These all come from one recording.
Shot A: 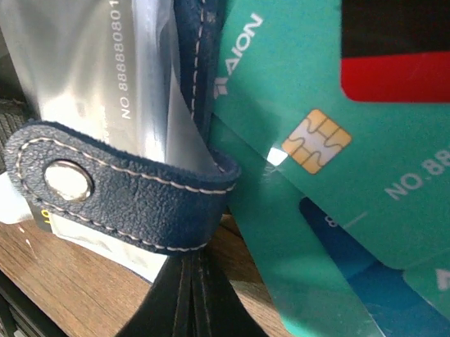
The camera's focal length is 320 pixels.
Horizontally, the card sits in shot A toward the right.
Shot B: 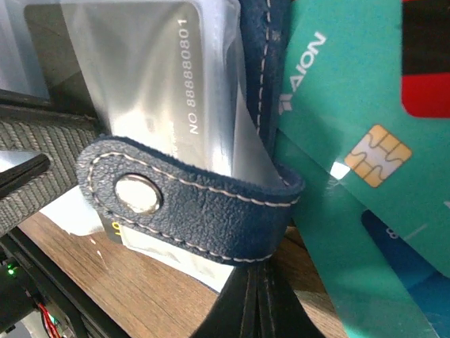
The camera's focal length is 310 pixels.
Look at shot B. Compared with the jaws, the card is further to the right in the image.
